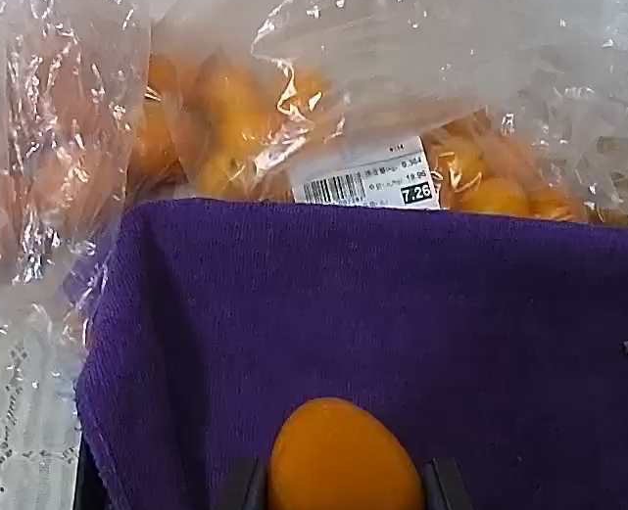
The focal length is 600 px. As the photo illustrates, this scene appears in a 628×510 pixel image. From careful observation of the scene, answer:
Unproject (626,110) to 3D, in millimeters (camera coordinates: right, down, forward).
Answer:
(141, -70, 245)

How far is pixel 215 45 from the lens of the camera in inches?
9.24

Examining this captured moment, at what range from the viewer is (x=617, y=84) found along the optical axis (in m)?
0.243

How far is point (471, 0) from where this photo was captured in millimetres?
230

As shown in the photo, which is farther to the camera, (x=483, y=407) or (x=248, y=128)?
(x=248, y=128)

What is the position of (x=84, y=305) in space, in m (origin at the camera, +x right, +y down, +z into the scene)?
(-0.076, 0.015, 0.189)

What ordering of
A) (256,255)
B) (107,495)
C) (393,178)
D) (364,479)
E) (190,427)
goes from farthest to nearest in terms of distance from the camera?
(393,178) > (256,255) > (190,427) > (107,495) > (364,479)

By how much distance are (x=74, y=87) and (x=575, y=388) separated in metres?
0.226

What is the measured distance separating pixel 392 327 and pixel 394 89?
0.310 ft

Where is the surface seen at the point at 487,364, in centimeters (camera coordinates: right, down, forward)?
(6.5, 4.1, 21.8)

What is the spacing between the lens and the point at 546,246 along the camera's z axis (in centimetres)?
22.6

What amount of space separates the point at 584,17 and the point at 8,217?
25.0 cm

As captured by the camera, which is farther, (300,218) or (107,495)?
(300,218)

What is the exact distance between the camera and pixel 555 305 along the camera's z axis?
23.4 cm

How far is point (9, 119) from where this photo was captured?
0.207 meters

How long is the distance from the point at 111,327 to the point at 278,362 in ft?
0.204

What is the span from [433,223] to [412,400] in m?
0.065

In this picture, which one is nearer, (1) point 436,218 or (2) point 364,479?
(2) point 364,479

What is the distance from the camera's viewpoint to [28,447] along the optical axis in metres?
0.185

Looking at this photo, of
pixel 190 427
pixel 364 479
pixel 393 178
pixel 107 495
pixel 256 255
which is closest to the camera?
pixel 364 479

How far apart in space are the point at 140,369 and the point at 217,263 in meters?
0.052

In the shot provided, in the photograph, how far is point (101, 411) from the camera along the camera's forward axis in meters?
0.161

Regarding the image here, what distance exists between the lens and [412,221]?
0.221 m
